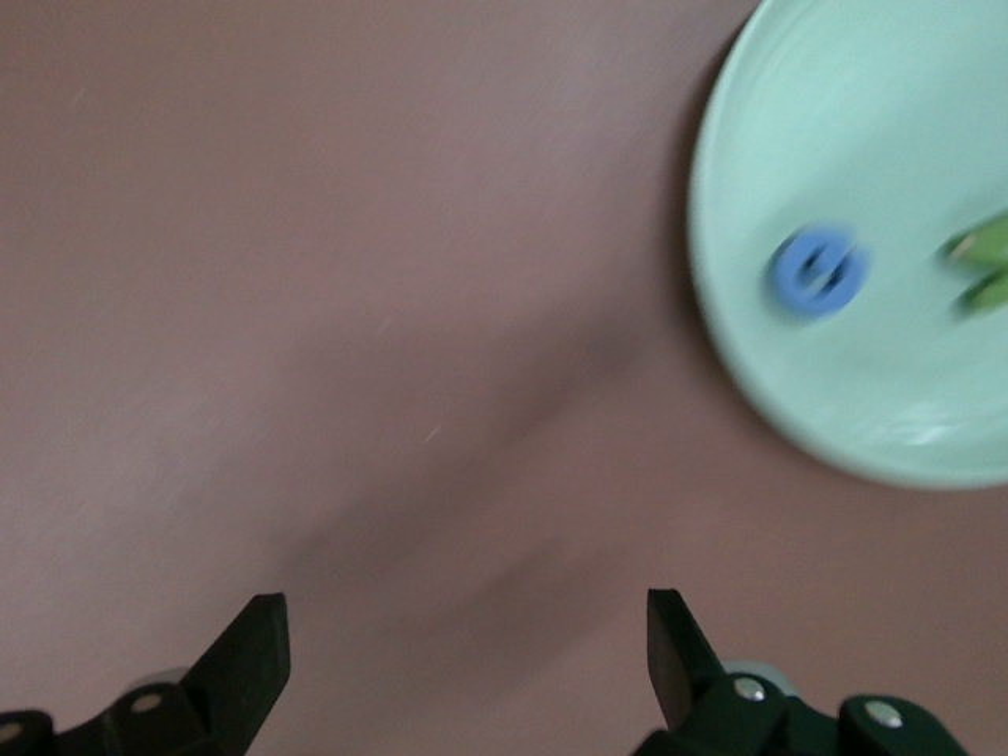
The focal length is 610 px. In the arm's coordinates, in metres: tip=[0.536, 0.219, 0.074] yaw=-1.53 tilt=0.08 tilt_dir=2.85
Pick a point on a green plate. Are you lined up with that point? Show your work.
Green plate: pixel (859, 111)
Going straight down, the gripper lands at: (483, 494)
Offset right in the image: about 0.135 m
Offset up in the image: about 0.141 m
Image right, in the arm's axes = (cos(yaw), sin(yaw)) = (cos(-1.53), sin(-1.53)) = (0.041, -0.999)
Image up, in the arm's axes = (-sin(yaw), cos(yaw)) = (0.999, 0.041)
Move = offset right * image right + offset up * image up = 0.135 * (0.041, -0.999) + 0.141 * (0.999, 0.041) = (0.146, -0.129) m
Goal = tip + move = (0.536, 0.219) + (0.146, -0.129) = (0.682, 0.090) m
Length of the move = sqrt(0.146^2 + (-0.129)^2) = 0.195 m
Lined up (within 0.02 m)? 0.195 >= 0.02, so no
